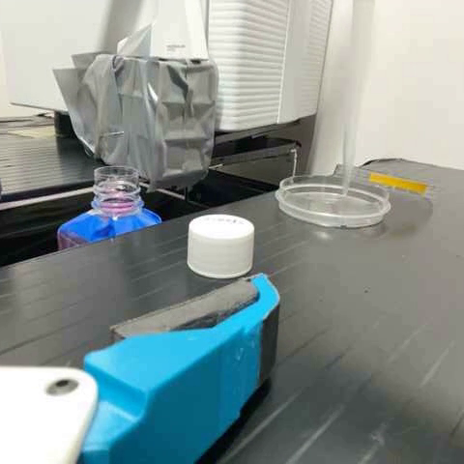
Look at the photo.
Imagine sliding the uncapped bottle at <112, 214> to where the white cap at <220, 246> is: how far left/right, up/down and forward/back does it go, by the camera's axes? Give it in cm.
right: 8.0 centimeters, down: 2.1 centimeters, back: 8.2 centimeters
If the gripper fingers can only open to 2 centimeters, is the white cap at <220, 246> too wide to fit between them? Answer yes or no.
yes
